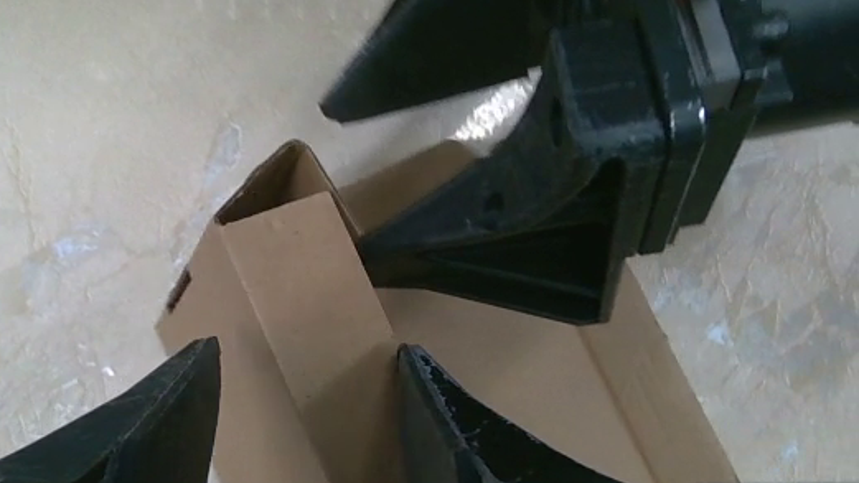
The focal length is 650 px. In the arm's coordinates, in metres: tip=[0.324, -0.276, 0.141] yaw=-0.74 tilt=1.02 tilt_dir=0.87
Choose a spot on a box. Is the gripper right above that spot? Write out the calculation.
Box: pixel (307, 449)
Going straight down, the gripper lands at: (306, 355)
Offset right in the image ≈ 0.001 m
Offset up in the image ≈ -0.021 m
Image right, in the arm's axes = (cos(yaw), sin(yaw)) = (cos(-0.74), sin(-0.74)) = (0.738, -0.674)
Image up, in the arm's axes = (-sin(yaw), cos(yaw)) = (0.674, 0.738)
Move = offset right × image right + offset up × image up = 0.001 × (0.738, -0.674) + (-0.021) × (0.674, 0.738) = (-0.013, -0.016) m
New position = tip + move = (0.324, -0.276) + (-0.013, -0.016) = (0.311, -0.292) m
Distance to move = √((-0.013)² + (-0.016)²) = 0.021 m
Lined up (within 0.02 m)? 0.021 ≥ 0.02, so no
